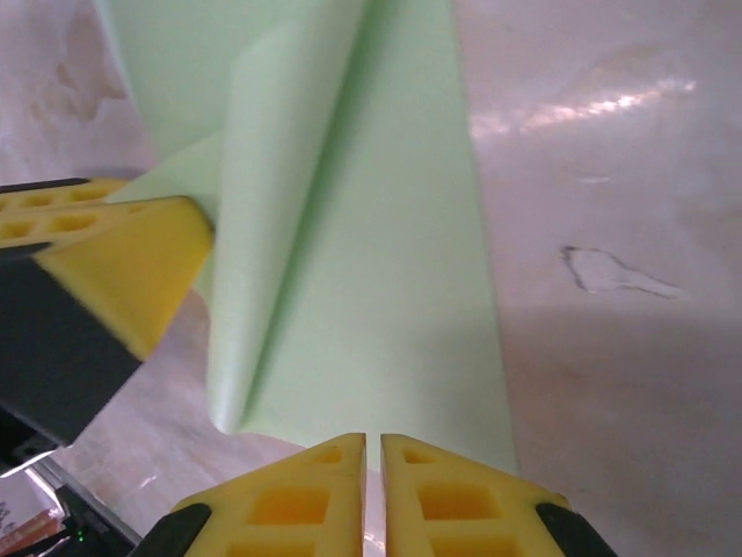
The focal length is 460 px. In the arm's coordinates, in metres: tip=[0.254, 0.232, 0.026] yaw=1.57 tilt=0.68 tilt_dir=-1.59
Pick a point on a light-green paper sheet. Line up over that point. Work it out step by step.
Light-green paper sheet: at (339, 234)
Going straight down, the gripper lands at: (420, 411)
Gap right in the image ≈ -0.023 m
Gap up in the image ≈ 0.039 m
Image right, in the arm's axes = (cos(yaw), sin(yaw)) = (cos(1.57), sin(1.57)) = (0.001, 1.000)
Image up, in the arm's axes = (-sin(yaw), cos(yaw)) = (-1.000, 0.001)
Move = gap right · image right + gap up · image up = -0.023 · (0.001, 1.000) + 0.039 · (-1.000, 0.001) = (-0.039, -0.023) m
Target = tip + move = (0.254, 0.232) + (-0.039, -0.023) = (0.215, 0.209) m
Length of the move = √((-0.039)² + (-0.023)²) = 0.045 m
Lined up before moving (within 0.02 m)? 0.045 ≥ 0.02, so no
